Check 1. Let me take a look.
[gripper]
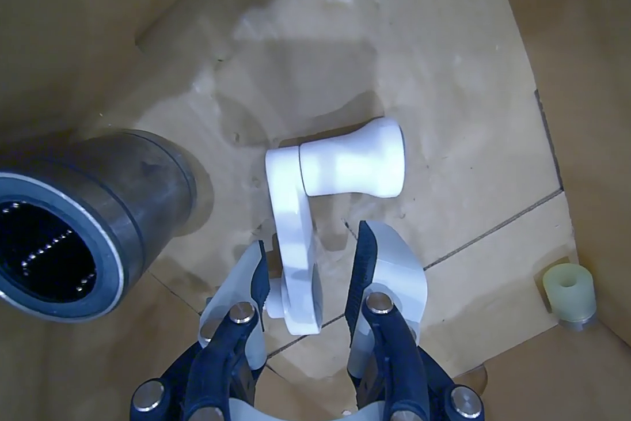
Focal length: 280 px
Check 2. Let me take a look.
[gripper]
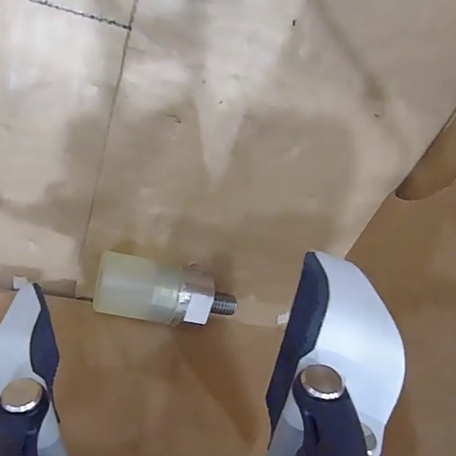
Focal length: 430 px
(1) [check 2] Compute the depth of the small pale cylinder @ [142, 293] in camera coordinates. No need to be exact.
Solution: 172 millimeters
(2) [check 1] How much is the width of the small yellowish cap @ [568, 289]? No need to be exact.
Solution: 28 millimeters
